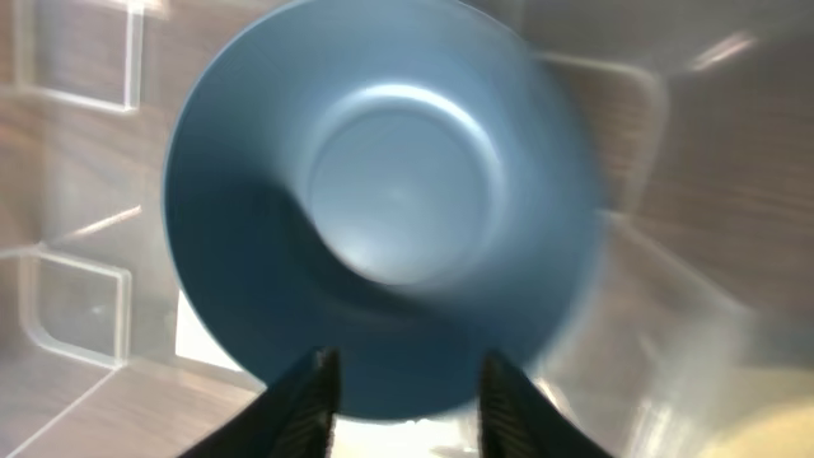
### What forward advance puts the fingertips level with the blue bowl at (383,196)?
The axial distance from the jaws to the blue bowl at (383,196) is 13.4 centimeters.

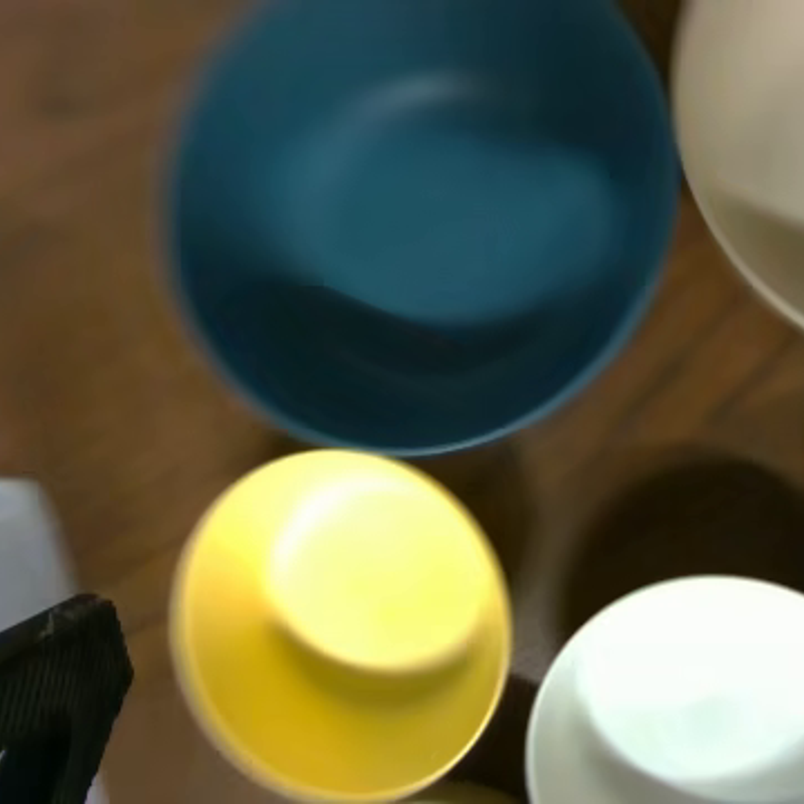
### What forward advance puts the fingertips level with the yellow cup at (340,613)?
The axial distance from the jaws to the yellow cup at (340,613) is 15.6 centimeters.

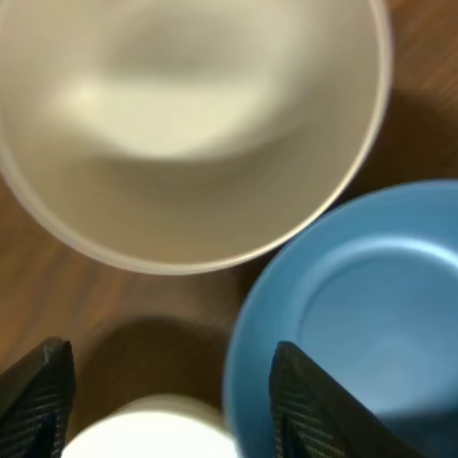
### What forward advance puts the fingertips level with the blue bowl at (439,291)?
The axial distance from the jaws to the blue bowl at (439,291) is 12.0 centimeters.

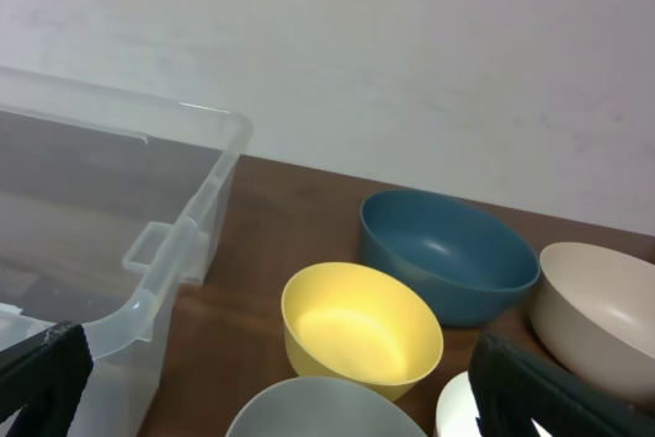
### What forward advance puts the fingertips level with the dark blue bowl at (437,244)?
The axial distance from the jaws to the dark blue bowl at (437,244) is 32.4 centimeters.

